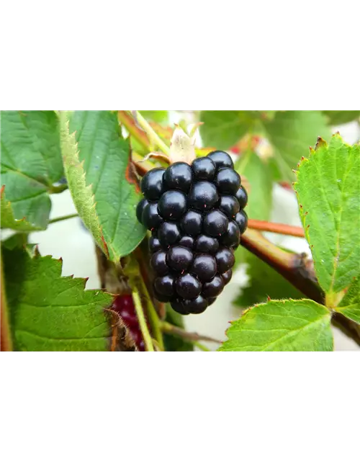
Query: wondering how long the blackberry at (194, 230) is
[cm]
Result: 3.1 centimeters
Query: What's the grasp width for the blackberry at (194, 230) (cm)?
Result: 2.0 centimeters
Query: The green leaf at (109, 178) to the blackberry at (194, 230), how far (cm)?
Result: 2.9 centimeters
